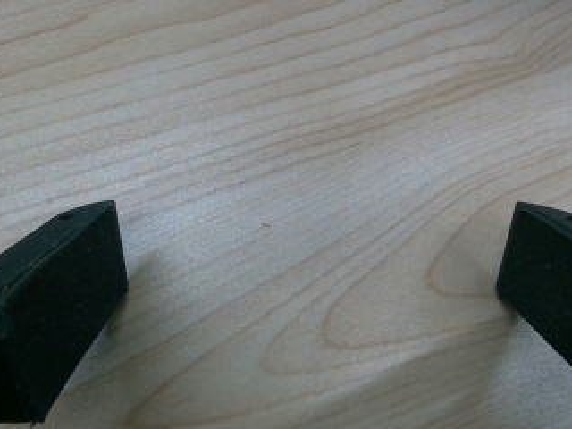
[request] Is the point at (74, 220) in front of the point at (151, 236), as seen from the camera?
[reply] Yes
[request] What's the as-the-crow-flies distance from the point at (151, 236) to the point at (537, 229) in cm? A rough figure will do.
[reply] 9 cm
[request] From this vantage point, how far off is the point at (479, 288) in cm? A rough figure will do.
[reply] 10 cm
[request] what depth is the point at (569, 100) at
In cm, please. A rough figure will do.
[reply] 12 cm
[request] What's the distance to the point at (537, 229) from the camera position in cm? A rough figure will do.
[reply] 7 cm
